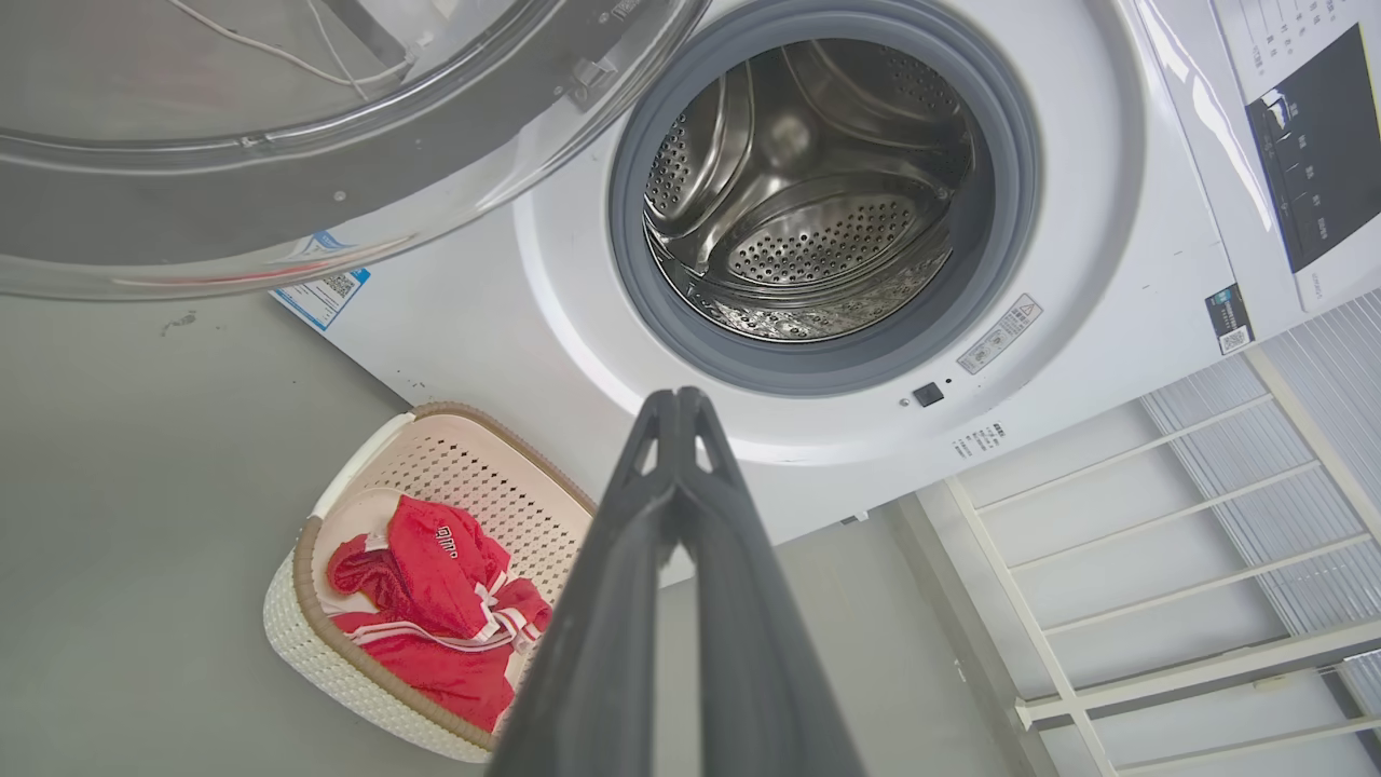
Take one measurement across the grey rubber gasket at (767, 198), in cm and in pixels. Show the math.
True size ≈ 33.7 cm
Edge pixels: (610, 198), (1036, 198)
Size in pixels = 1036 − 610 = 426 px
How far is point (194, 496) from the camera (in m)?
0.428
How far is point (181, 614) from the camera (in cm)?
38.6
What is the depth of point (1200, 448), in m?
1.420
